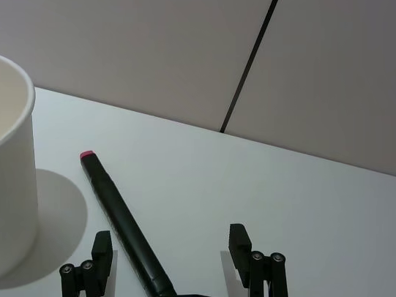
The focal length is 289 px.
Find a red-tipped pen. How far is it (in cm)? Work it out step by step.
Position in the image: (123, 220)
Edges: (115, 231), (135, 220)
Size in pixels = √((135 - 115)² + (231 - 220)²) = 23 px
True size ≈ 1.5 cm
Depth = focal length × true size / size in pixels = 289 × 1.5 / 23 = 18.8 cm
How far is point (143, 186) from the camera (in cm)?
24.5
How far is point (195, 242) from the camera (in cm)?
21.3
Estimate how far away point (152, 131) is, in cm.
29.0
